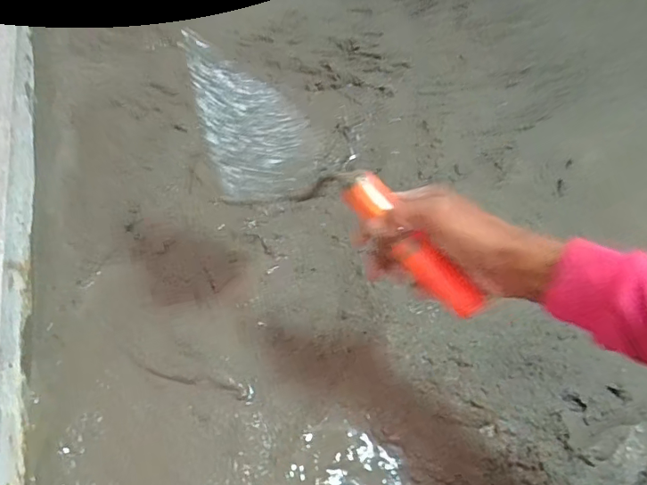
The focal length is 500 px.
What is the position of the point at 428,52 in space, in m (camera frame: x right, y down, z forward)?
(0.208, -0.377, 0.990)

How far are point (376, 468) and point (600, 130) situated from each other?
82.3cm

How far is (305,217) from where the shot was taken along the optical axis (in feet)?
2.08

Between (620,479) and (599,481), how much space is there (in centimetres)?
2.9

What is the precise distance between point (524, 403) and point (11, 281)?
0.53 m

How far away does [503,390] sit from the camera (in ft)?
1.64

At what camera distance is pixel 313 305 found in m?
0.56

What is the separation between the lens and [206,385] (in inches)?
19.39

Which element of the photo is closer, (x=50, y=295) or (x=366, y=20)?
(x=50, y=295)

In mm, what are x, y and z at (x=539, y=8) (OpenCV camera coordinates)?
(520, -563, 1202)

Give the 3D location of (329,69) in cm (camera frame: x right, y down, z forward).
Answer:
(0.9, -28.0, 80.8)

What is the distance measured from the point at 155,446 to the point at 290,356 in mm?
152

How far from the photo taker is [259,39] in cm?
83.0

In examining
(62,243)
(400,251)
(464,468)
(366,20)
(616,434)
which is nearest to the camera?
(400,251)

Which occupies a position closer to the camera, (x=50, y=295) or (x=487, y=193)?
(x=50, y=295)

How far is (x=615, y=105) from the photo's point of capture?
951mm

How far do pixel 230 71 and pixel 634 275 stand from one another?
33.5 cm

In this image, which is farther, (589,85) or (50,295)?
(589,85)

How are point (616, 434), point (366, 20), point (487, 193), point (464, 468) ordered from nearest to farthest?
point (464, 468) → point (616, 434) → point (487, 193) → point (366, 20)

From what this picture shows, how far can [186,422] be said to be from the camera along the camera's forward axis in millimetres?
473

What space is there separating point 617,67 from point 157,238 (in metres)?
0.96

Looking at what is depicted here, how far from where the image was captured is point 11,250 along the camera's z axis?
516mm

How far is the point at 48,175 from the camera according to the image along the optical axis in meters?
0.65
